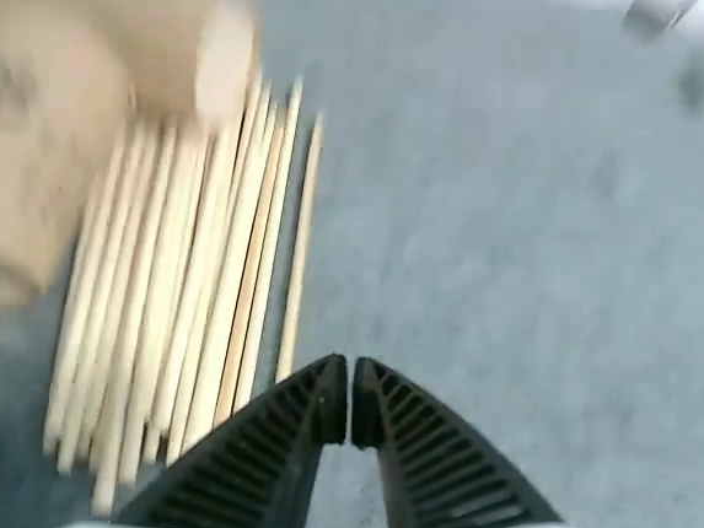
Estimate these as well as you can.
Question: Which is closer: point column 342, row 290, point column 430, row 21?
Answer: point column 342, row 290

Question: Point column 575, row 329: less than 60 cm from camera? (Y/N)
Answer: Y

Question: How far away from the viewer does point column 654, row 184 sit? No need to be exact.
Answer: about 37 cm

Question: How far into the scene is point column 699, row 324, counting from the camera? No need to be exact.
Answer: about 31 cm

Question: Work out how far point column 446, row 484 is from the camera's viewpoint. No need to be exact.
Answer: about 9 cm

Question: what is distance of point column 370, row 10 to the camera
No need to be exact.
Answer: about 39 cm

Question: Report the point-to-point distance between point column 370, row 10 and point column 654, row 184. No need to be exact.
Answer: about 23 cm

